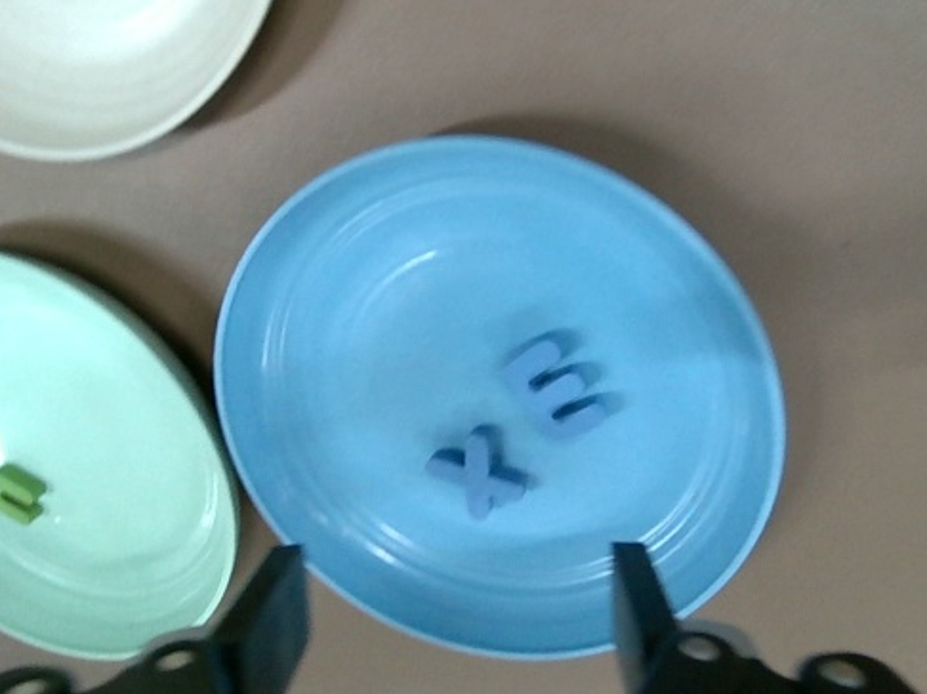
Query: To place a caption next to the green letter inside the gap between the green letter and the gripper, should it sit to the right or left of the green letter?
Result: Right.
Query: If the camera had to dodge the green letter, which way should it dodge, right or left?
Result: Right.
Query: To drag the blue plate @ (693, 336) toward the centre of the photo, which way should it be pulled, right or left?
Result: Left.
